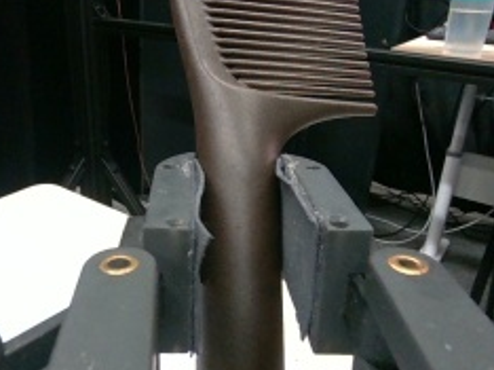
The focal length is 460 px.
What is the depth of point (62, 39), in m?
1.48
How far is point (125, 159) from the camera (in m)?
1.63
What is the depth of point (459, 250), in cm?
157.4
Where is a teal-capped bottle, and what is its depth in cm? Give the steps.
Location: (471, 13)
Edge pixels: (451, 5), (491, 18)
Span in pixels = √((491 - 451)² + (18 - 5)²) = 42 px
Actual span ≈ 8.3 cm
Distance from the camera = focal length · actual span / span in pixels = 460 · 8.3 / 42 = 90.9 cm
